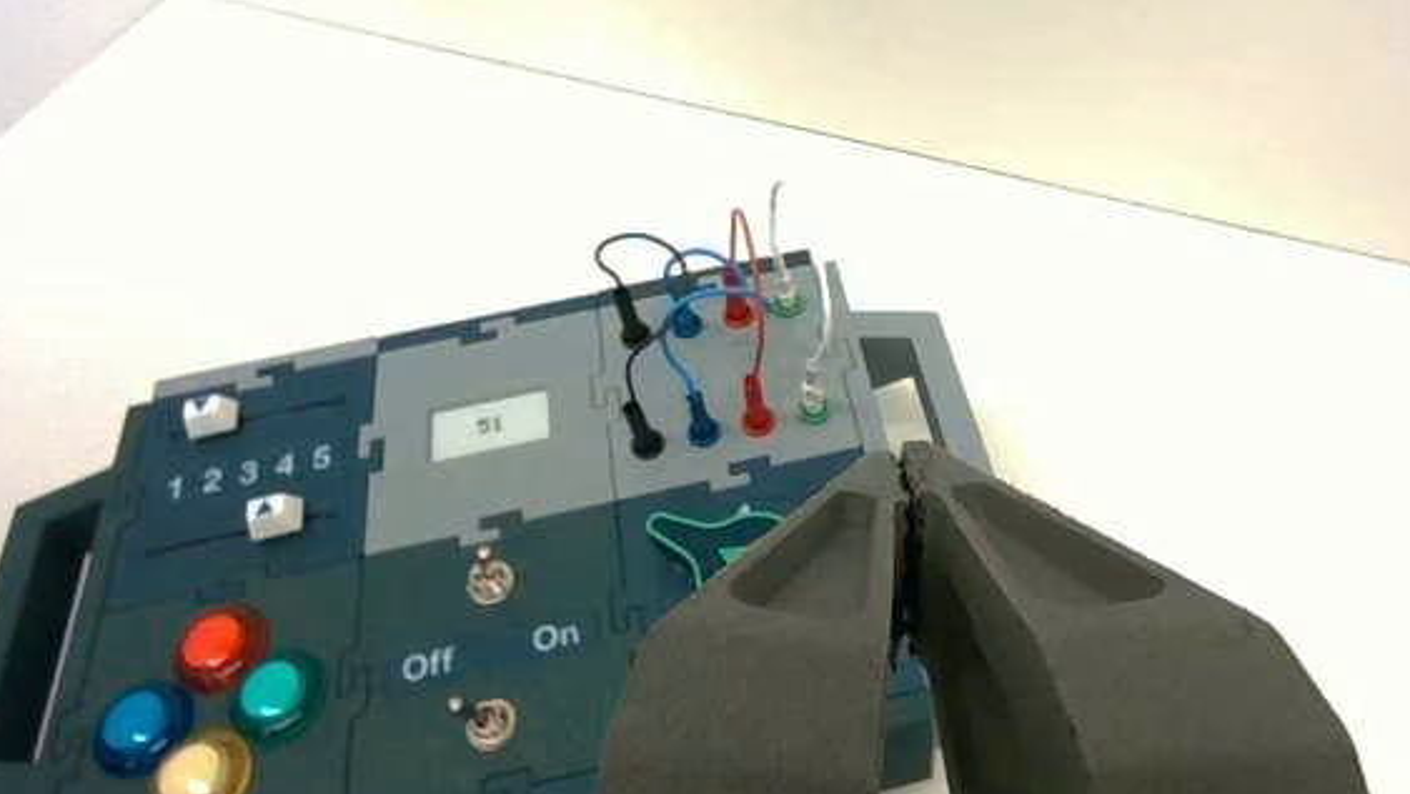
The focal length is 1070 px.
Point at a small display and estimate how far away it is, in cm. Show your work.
Pixel: (487, 424)
Edges: (432, 438), (550, 413)
Span in the image = √((550 − 432)² + (438 − 413)²) = 121 px
Physical span ≈ 5.0 cm
Distance = focal length × physical span / span in the image = 1070 × 5.0 / 121 = 44.2 cm
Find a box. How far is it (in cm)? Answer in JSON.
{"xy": [539, 649], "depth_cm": 38.2}
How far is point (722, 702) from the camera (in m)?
0.073
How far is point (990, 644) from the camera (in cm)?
9.5
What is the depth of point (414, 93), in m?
0.720
